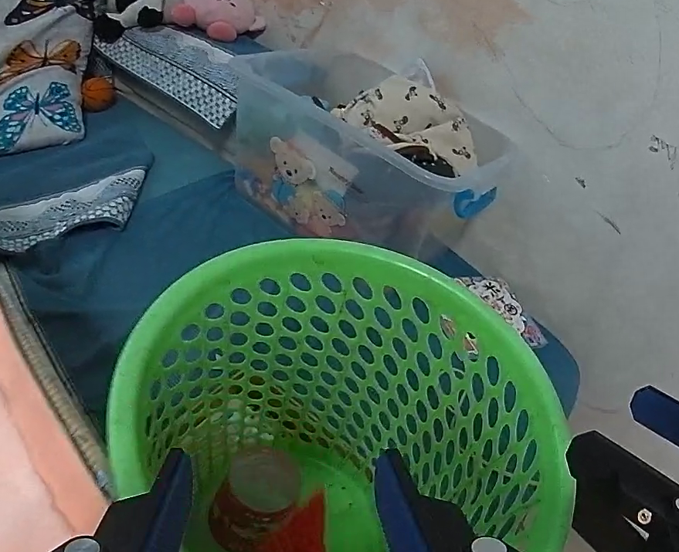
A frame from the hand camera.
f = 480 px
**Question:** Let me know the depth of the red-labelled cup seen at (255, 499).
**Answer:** 12.2 in

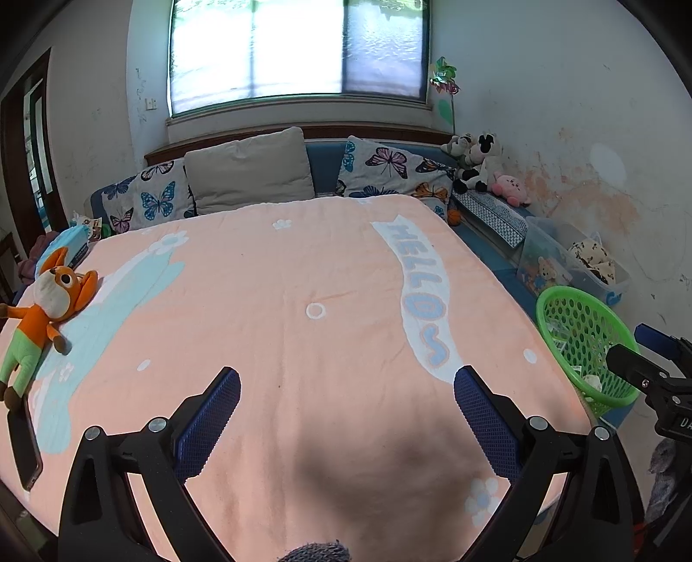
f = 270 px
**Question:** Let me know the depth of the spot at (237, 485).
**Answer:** 6.5 in

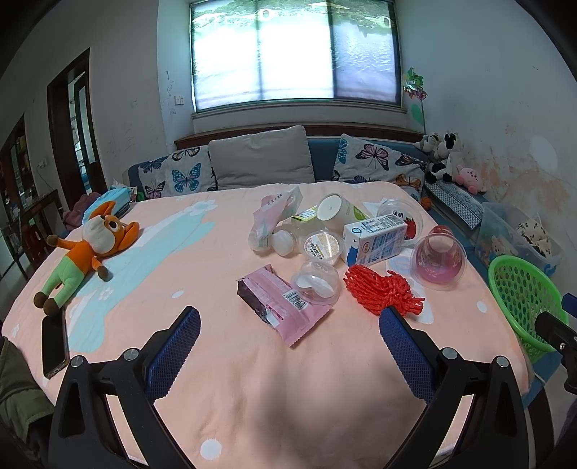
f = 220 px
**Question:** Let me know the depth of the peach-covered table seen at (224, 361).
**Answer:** 8.6 in

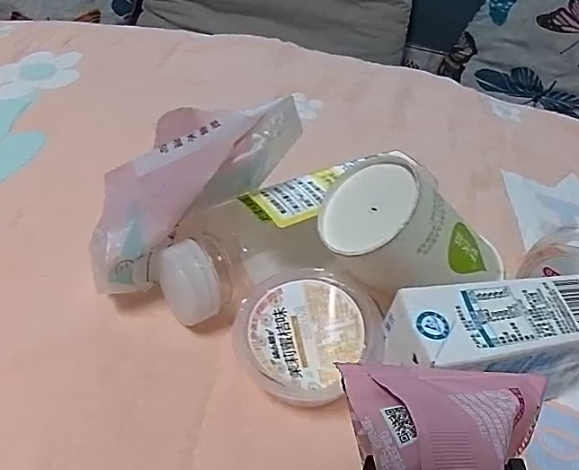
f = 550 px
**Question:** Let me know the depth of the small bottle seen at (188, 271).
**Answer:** 10.1 in

